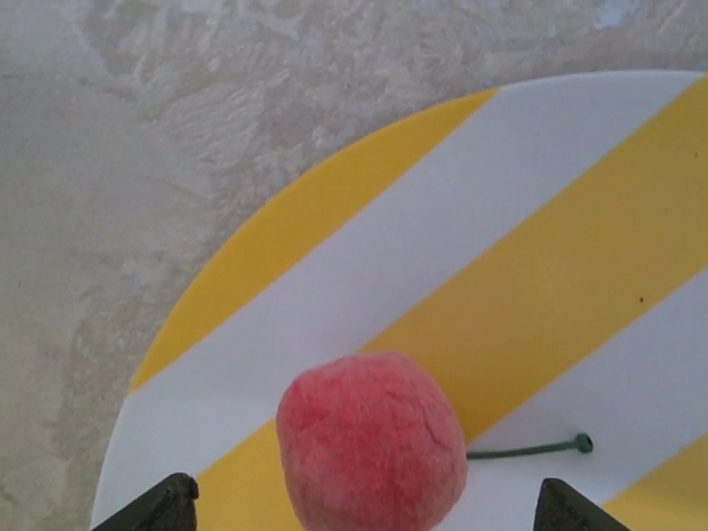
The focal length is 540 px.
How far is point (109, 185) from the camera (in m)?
0.169
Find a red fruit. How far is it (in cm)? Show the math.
Pixel: (369, 429)
Opposite edges: (285, 470), (463, 438)
Size in pixels = sqrt((463 - 285)^2 + (470 - 438)^2) = 181 px
Actual size: about 3.6 cm
Distance from the camera = focal length * actual size / size in pixels = 540 * 3.6 / 181 = 10.7 cm
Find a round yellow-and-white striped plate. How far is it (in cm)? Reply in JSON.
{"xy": [575, 244], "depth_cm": 13.0}
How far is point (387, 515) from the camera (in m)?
0.099
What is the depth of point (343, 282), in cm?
14.0
